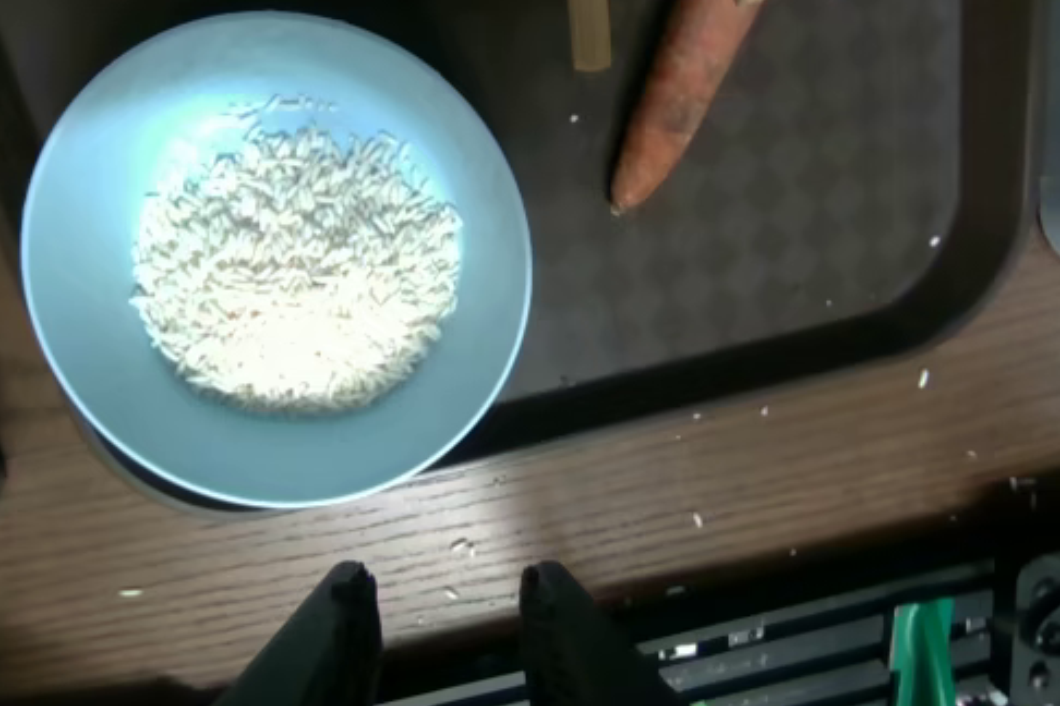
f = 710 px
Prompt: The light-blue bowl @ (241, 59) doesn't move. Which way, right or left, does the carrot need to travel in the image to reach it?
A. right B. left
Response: B

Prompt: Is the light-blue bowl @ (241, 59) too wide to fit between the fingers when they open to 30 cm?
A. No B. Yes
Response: A

